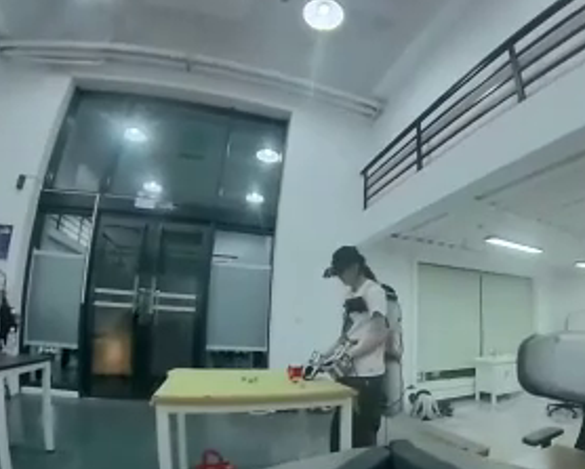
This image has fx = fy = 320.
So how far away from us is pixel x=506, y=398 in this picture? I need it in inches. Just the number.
168.2
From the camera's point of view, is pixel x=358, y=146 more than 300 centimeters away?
Yes
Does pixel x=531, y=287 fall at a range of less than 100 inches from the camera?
No
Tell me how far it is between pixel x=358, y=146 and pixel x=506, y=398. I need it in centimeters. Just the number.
519.3
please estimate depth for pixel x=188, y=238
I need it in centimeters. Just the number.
447.9
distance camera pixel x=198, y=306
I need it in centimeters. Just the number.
427.9
